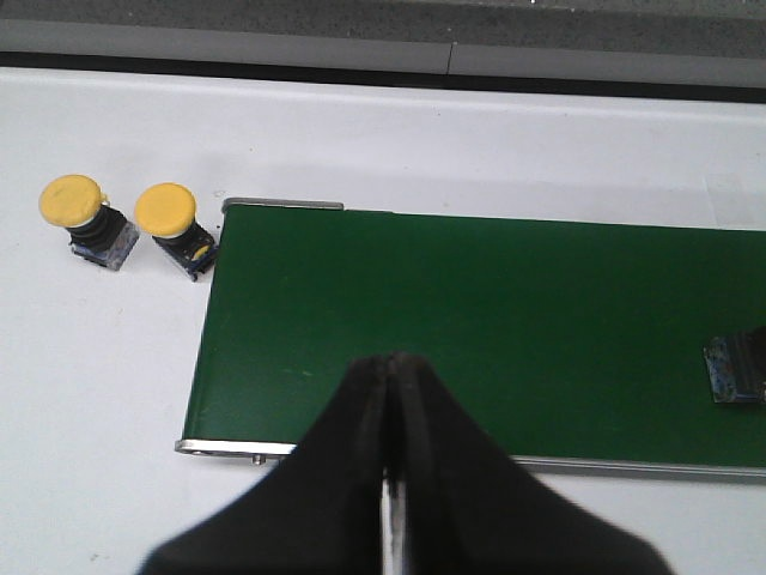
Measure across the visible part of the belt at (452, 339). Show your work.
Physical span ≈ 30.4 cm
Edge pixels: (205, 327), (739, 355)
Span in the image = √((739 − 205)² + (355 − 327)²) = 535 px
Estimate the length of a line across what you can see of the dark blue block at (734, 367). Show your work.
Physical span ≈ 3.8 cm
Edge pixels: (734, 333), (734, 403)
Span in the image = 403 − 333 = 70 px
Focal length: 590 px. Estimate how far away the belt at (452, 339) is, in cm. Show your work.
Depth = focal length × physical span / span in the image = 590 × 30.4 / 535 = 33.5 cm
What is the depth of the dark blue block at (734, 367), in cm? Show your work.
Depth = focal length × physical span / span in the image = 590 × 3.8 / 70 = 32.0 cm
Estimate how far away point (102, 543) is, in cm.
35.8
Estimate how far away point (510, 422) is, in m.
0.326
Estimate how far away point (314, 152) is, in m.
0.481
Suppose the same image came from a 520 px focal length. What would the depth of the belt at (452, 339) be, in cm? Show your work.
Depth = focal length × physical span / span in the image = 520 × 30.4 / 535 = 29.5 cm
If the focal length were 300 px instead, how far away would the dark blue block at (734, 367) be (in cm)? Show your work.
Depth = focal length × physical span / span in the image = 300 × 3.8 / 70 = 16.3 cm
